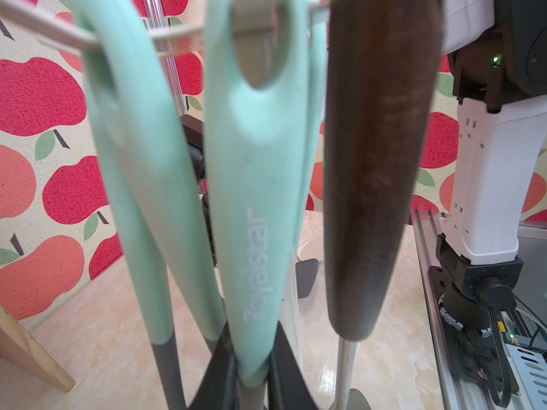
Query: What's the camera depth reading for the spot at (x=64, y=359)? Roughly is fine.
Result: Looks like 38 cm.
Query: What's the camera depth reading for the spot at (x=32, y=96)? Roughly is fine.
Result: Looks like 41 cm.
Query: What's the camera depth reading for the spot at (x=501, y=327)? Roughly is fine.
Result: Looks like 39 cm.
